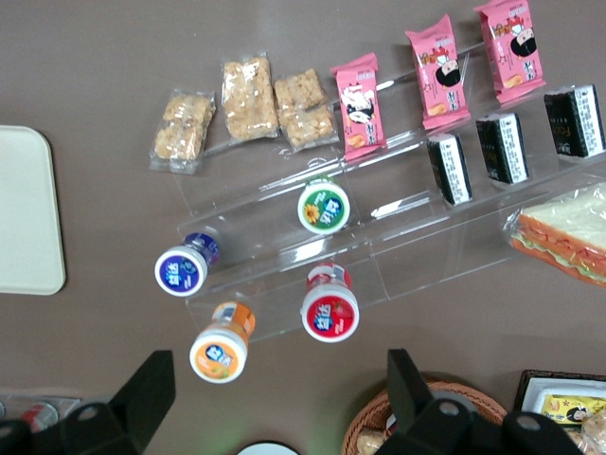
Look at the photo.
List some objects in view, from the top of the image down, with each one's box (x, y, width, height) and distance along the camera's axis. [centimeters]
- pink snack package: [474, 0, 71, 103], 43.2 cm
- pink snack package: [405, 15, 66, 114], 44.3 cm
- clear plastic stepped rack: [175, 45, 431, 295], 56.2 cm
- pink snack package: [330, 53, 56, 108], 45.0 cm
- white tray: [0, 125, 65, 170], 58.4 cm
- wrapped sandwich: [505, 183, 101, 104], 34.0 cm
- blue labeled bottle: [154, 233, 65, 64], 40.5 cm
- orange labeled bottle: [189, 301, 67, 83], 35.9 cm
- brown wicker basket: [342, 378, 165, 77], 60.0 cm
- yellow snack package: [541, 394, 65, 33], 59.8 cm

